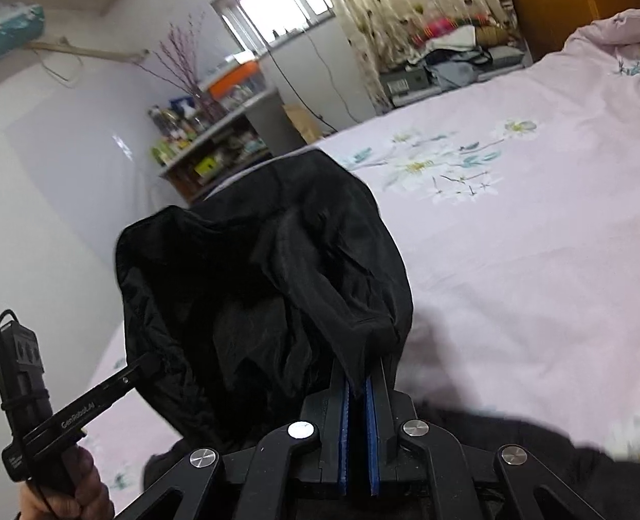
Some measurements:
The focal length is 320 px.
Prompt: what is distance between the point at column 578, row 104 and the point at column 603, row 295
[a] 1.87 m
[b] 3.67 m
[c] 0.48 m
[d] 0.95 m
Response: c

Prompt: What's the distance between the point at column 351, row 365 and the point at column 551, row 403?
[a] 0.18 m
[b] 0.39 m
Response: a

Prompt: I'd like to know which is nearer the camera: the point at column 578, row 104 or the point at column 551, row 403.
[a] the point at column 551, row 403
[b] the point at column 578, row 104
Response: a

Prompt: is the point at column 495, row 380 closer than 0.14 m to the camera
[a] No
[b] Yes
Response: a

